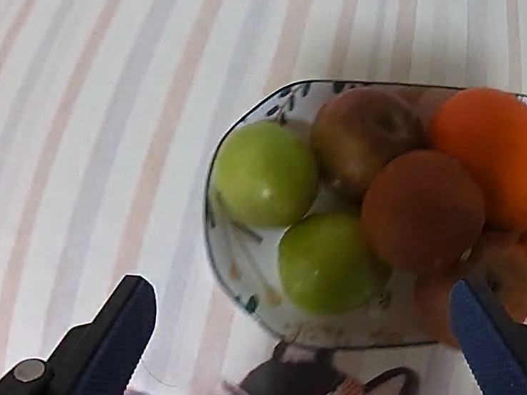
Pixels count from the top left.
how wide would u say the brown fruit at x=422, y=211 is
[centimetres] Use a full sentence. The breadth of the brown fruit at x=422, y=211 is about 5.4 cm.
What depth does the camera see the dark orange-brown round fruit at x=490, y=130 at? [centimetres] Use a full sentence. In this image, the depth of the dark orange-brown round fruit at x=490, y=130 is roughly 21.4 cm.
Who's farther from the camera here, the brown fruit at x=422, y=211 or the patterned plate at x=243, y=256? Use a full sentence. Between the brown fruit at x=422, y=211 and the patterned plate at x=243, y=256, the object deeper in the scene is the patterned plate.
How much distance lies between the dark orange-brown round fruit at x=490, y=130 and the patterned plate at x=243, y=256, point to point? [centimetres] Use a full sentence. In the real scene, the dark orange-brown round fruit at x=490, y=130 and the patterned plate at x=243, y=256 are separated by 15.1 cm, point to point.
